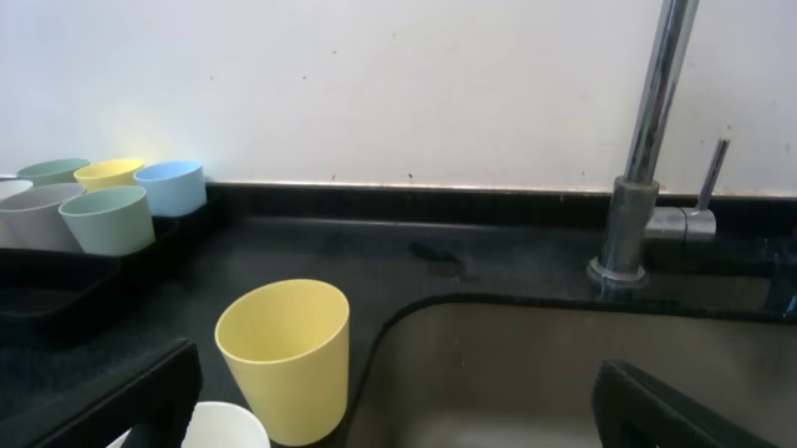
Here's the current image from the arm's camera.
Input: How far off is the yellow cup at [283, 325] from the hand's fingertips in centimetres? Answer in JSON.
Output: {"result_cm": 19.7}
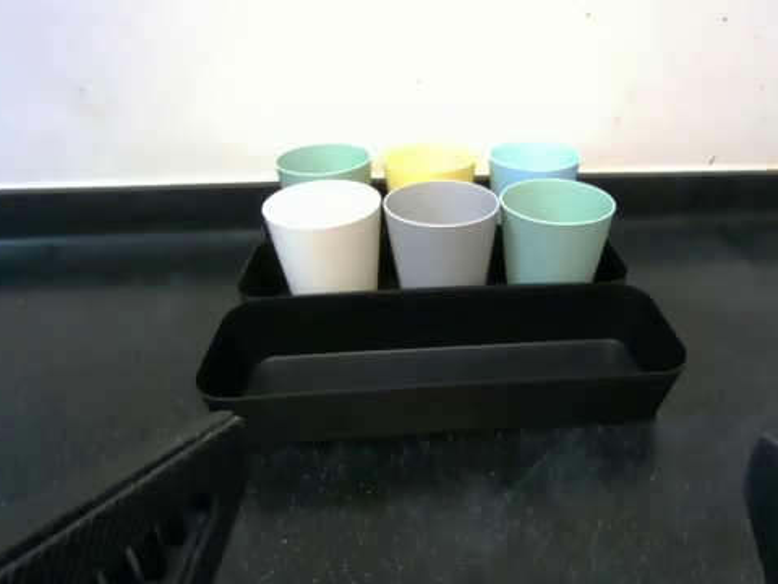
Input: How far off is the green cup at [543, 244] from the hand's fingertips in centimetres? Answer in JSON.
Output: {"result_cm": 24.8}
